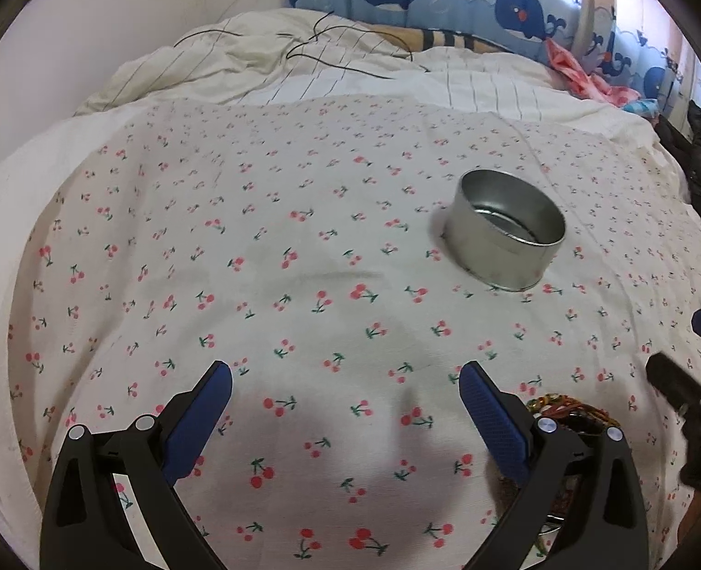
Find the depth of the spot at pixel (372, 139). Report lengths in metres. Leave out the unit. 0.312
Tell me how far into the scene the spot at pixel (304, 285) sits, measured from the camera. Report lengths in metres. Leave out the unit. 0.196
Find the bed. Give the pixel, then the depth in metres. (171, 243), 0.222m
